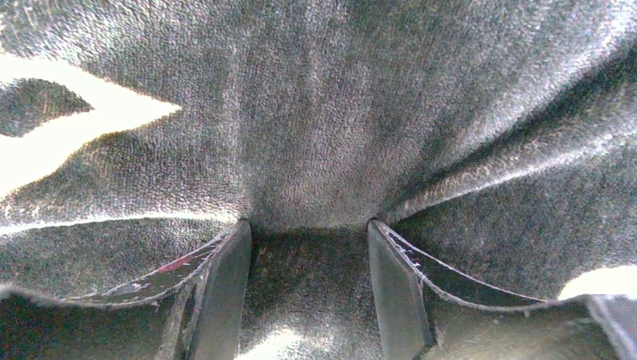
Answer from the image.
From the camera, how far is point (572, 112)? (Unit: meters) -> Close to 0.120 m.
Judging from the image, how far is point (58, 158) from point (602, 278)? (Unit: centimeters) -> I'd say 22.0 cm.
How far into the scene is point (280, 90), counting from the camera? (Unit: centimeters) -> 12.0 cm or so.
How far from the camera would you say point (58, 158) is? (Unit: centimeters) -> Somewhere near 12.4 cm.
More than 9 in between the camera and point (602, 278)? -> nope
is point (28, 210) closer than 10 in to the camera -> yep
